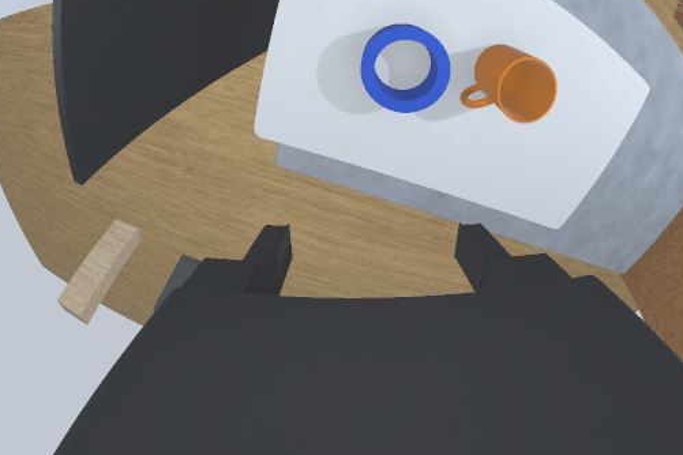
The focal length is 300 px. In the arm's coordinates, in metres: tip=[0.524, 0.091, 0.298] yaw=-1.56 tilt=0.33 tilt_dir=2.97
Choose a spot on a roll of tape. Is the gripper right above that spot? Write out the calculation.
Roll of tape: at (413, 94)
Spot straight below the gripper: (374, 83)
Error right in the image ≈ 0.051 m
Error up in the image ≈ -0.018 m
Image right, in the arm's axes = (cos(yaw), sin(yaw)) = (cos(-1.56), sin(-1.56)) = (0.011, -1.000)
Image up, in the arm's axes = (-sin(yaw), cos(yaw)) = (1.000, 0.011)
Move = error right × image right + error up × image up = 0.051 × (0.011, -1.000) + (-0.018) × (1.000, 0.011) = (-0.017, -0.051) m
Target = tip + move = (0.524, 0.091) + (-0.017, -0.051) = (0.507, 0.040) m
Length of the move = √((-0.017)² + (-0.051)²) = 0.054 m
Lined up (within 0.02 m)? 0.054 ≥ 0.02, so no
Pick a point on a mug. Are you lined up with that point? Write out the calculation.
Mug: at (518, 86)
Spot straight below the gripper: (374, 83)
Error right in the image ≈ 0.208 m
Error up in the image ≈ 0.003 m
Image right, in the arm's axes = (cos(yaw), sin(yaw)) = (cos(-1.56), sin(-1.56)) = (0.011, -1.000)
Image up, in the arm's axes = (-sin(yaw), cos(yaw)) = (1.000, 0.011)
Move = error right × image right + error up × image up = 0.208 × (0.011, -1.000) + 0.003 × (1.000, 0.011) = (0.005, -0.208) m
Target = tip + move = (0.524, 0.091) + (0.005, -0.208) = (0.529, -0.117) m
Length of the move = √(0.005² + (-0.208)²) = 0.208 m
Lined up (within 0.02 m)? 0.208 ≥ 0.02, so no
